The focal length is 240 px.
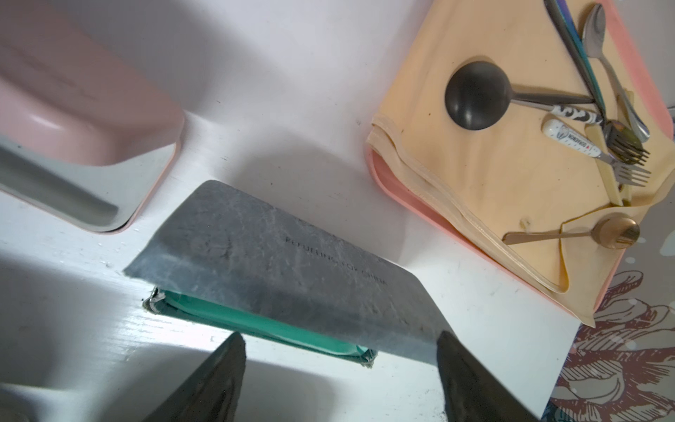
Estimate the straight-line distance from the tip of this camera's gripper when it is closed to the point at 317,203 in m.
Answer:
0.098

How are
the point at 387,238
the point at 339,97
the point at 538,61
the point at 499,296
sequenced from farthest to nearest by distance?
the point at 499,296 → the point at 538,61 → the point at 387,238 → the point at 339,97

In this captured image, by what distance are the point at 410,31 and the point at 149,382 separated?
0.295 m

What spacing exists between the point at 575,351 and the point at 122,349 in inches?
22.38

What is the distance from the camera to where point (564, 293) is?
0.936 ft

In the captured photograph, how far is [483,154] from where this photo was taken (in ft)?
0.704

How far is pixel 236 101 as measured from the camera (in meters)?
0.147

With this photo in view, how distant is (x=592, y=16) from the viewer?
0.234 m

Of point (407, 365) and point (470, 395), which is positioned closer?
point (470, 395)

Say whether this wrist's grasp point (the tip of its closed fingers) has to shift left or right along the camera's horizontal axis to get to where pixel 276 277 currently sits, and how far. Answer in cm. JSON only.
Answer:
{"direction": "left", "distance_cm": 2.5}

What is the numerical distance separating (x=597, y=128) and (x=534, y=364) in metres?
0.273

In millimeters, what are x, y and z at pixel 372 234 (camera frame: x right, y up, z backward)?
(29, -19, -195)

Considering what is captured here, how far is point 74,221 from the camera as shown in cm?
13.1

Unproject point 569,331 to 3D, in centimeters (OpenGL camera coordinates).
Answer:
(31.7, -15.5, -32.2)

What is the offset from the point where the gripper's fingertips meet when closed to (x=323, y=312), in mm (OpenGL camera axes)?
(-6, 11, -4)

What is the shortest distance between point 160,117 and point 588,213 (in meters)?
0.423

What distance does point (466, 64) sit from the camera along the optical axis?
0.620 feet

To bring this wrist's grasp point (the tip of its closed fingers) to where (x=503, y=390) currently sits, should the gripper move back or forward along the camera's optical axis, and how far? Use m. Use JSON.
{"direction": "back", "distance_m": 0.030}

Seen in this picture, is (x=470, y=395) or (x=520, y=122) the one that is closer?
(x=470, y=395)

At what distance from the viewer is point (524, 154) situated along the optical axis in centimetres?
23.4

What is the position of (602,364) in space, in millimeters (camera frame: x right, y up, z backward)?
(386, -212, -344)

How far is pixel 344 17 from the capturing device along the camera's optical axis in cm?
16.3

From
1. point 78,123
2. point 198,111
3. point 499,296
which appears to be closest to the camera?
point 78,123

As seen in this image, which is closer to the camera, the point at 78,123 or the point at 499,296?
the point at 78,123

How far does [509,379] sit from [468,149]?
0.275 meters

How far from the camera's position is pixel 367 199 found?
0.188 meters

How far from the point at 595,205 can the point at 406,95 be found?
0.304m
